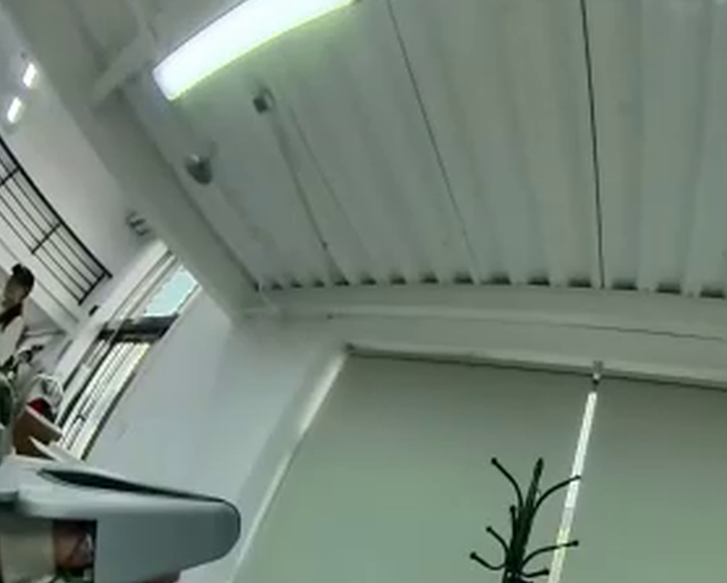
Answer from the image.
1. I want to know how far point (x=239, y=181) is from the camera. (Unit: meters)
2.69 meters.
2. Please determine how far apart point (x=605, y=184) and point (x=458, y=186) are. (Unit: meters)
0.68 meters.
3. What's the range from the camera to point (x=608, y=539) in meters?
1.13 meters.
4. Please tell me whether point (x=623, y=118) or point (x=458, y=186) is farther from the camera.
Point (x=458, y=186).
